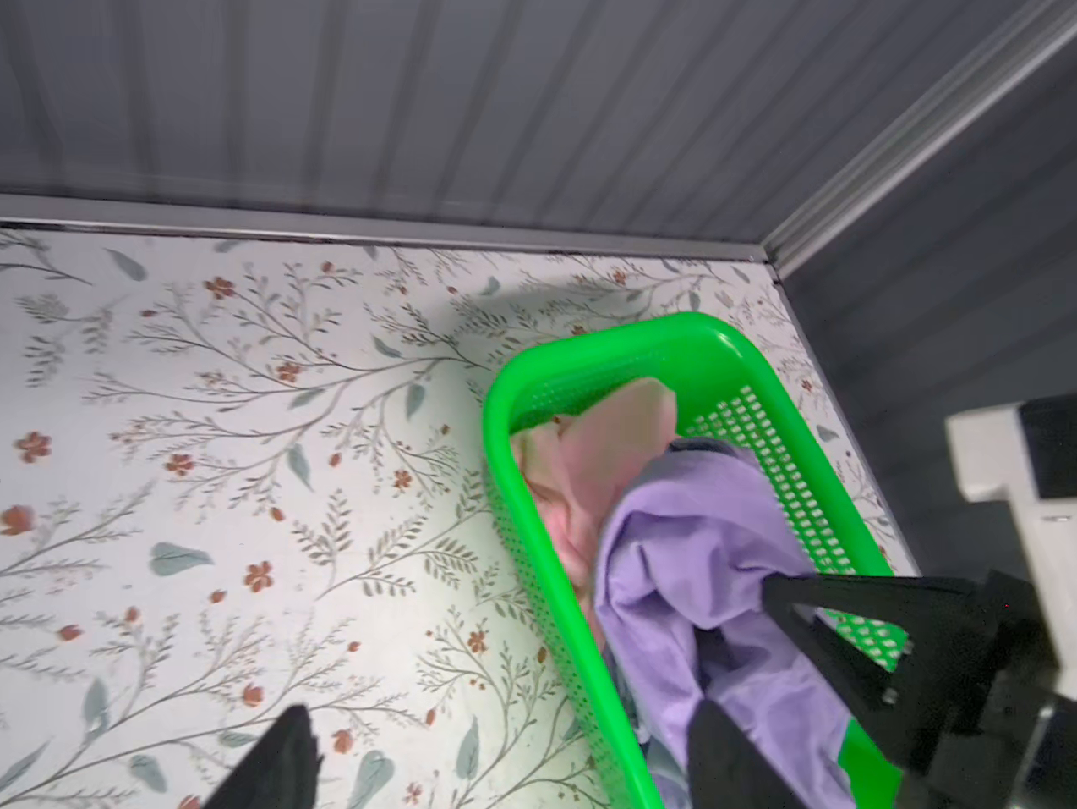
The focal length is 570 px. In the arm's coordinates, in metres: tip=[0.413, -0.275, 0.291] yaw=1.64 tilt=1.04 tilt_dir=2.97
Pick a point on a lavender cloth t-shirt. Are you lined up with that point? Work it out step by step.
Lavender cloth t-shirt: at (697, 537)
Spot straight below the gripper: (305, 757)
Error right in the picture ≈ 0.167 m
Error up in the picture ≈ 0.091 m
Picture right, in the arm's axes = (cos(yaw), sin(yaw)) = (cos(1.64), sin(1.64)) = (-0.069, 0.998)
Picture up, in the arm's axes = (-sin(yaw), cos(yaw)) = (-0.998, -0.069)
Move = error right × picture right + error up × picture up = 0.167 × (-0.069, 0.998) + 0.091 × (-0.998, -0.069) = (-0.102, 0.160) m
Target = tip + move = (0.413, -0.275) + (-0.102, 0.160) = (0.311, -0.115) m
Length of the move = √((-0.102)² + 0.160²) = 0.190 m
Lined up (within 0.02 m)? 0.190 ≥ 0.02, so no
